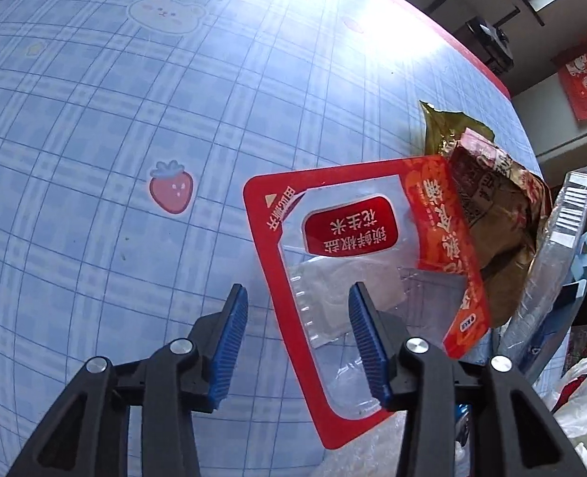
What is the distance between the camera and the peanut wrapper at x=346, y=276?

~5.8 in.

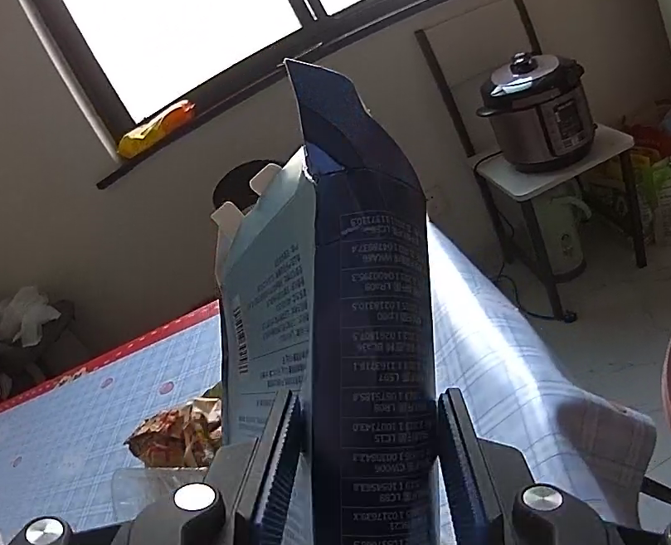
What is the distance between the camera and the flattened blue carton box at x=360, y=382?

~4.1 in.

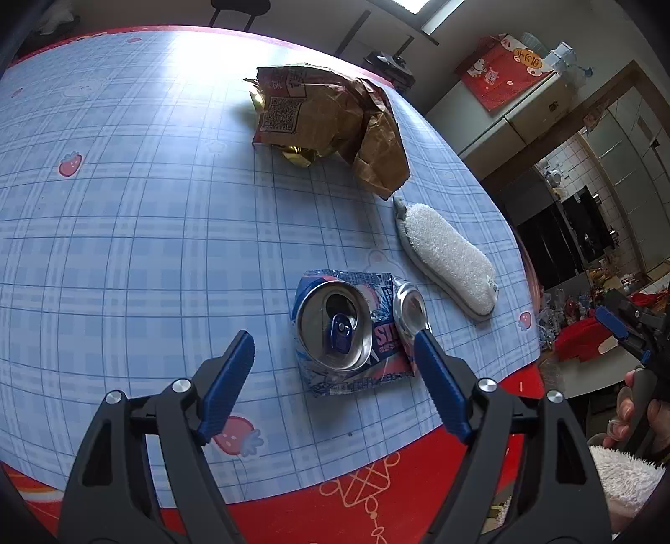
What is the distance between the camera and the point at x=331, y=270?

~7.4 in.

